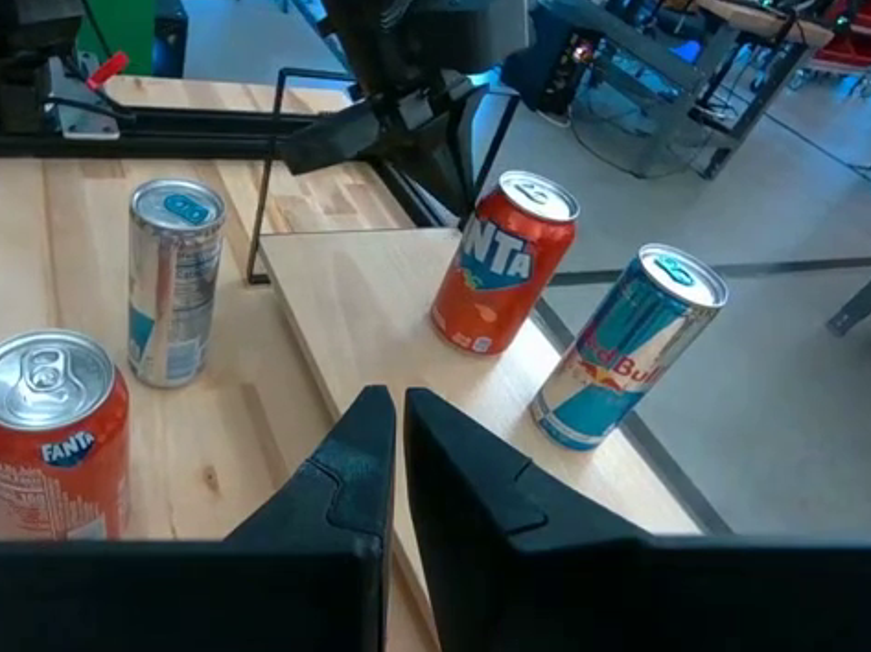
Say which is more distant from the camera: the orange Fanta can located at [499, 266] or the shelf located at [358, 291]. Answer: I think the shelf.
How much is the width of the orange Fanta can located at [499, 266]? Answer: About 6.7cm.
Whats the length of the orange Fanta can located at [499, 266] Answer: Around 13.1cm long.
